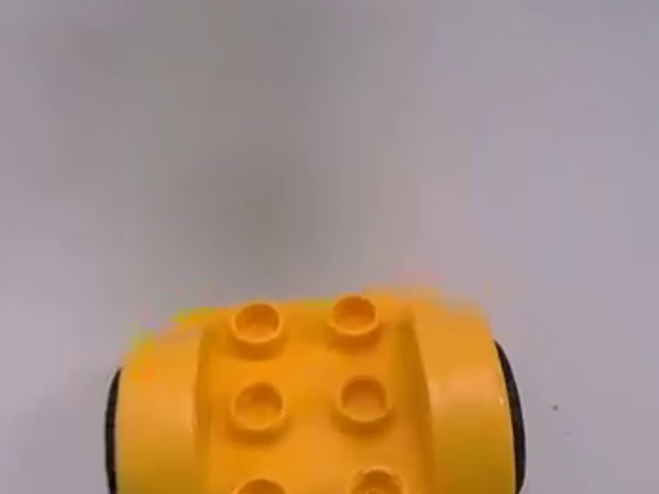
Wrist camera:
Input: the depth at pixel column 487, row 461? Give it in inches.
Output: 4.0 inches
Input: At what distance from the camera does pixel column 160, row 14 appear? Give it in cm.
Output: 24.4 centimetres
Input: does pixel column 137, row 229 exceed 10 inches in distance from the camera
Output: no
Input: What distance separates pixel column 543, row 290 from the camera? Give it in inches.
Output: 6.2 inches
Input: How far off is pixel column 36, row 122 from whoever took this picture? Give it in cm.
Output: 20.4 centimetres
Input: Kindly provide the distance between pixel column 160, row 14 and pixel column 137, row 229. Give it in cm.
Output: 10.3 centimetres
